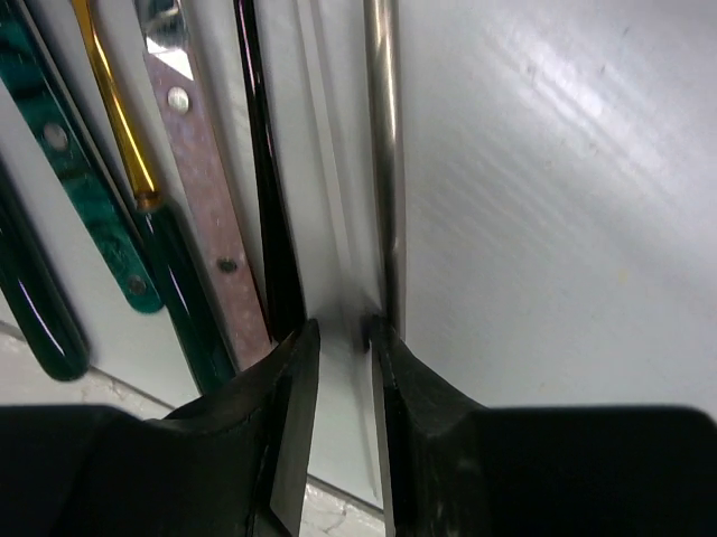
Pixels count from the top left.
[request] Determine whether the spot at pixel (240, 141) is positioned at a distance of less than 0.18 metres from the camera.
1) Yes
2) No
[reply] 1) Yes
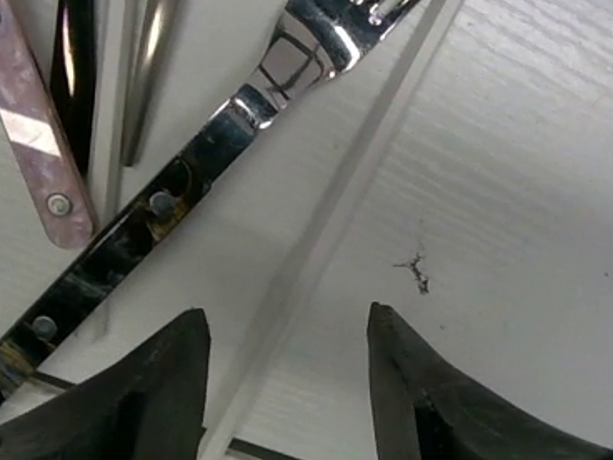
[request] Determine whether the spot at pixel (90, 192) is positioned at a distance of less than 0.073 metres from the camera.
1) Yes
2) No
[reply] 2) No
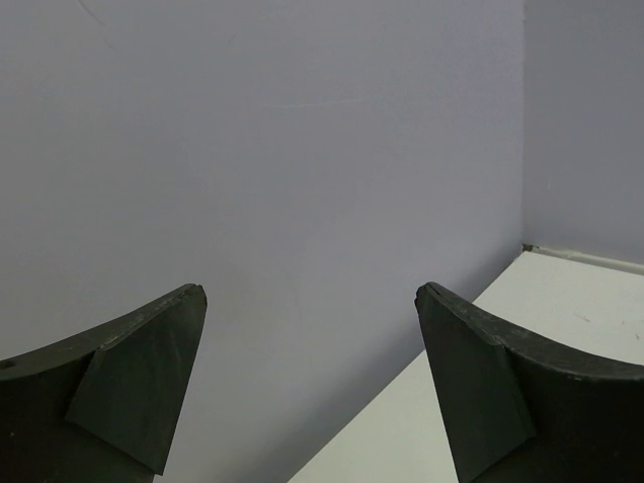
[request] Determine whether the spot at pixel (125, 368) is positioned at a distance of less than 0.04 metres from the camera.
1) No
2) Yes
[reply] 1) No
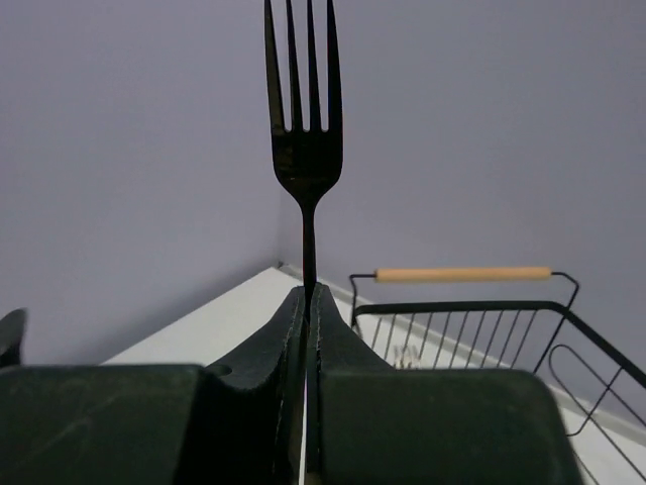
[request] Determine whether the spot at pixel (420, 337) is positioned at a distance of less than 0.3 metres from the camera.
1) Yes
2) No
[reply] 2) No
